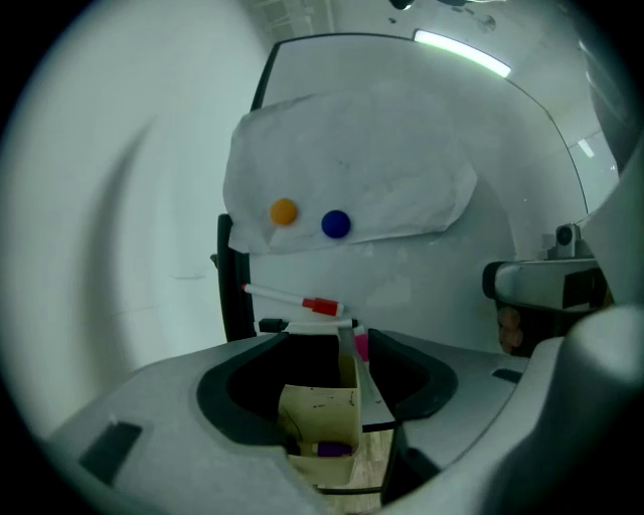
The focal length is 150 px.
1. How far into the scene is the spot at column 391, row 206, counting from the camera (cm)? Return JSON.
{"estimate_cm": 14.5}
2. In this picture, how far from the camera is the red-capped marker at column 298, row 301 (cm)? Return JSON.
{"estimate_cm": 16.1}
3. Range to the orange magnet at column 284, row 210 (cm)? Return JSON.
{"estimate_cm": 15.8}
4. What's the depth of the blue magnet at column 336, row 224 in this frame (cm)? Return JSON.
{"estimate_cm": 15.0}
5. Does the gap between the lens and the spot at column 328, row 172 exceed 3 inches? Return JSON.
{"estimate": true}
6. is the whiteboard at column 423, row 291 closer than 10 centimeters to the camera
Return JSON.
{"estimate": false}
